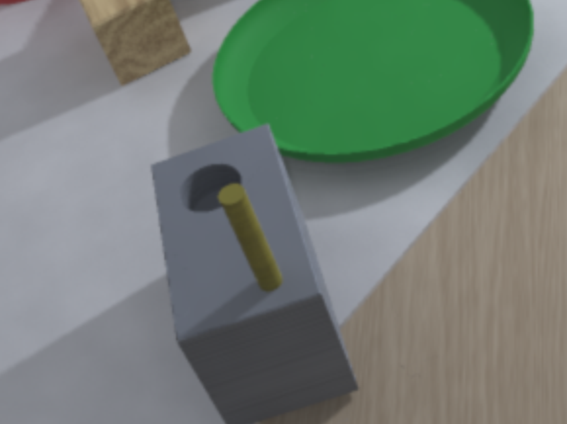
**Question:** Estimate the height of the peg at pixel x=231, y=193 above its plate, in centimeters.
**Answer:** 3.7 centimeters

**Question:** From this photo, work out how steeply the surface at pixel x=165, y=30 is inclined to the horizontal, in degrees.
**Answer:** 90°

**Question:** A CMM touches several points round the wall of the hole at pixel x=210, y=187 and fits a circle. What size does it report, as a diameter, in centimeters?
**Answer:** 2.1 centimeters

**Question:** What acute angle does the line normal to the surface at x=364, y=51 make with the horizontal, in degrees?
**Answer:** 90°

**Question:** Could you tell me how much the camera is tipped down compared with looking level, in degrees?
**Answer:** 45°

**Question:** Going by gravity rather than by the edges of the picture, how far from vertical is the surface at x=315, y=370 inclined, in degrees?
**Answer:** 0°

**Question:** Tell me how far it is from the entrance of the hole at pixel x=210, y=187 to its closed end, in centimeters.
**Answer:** 1.2 centimeters

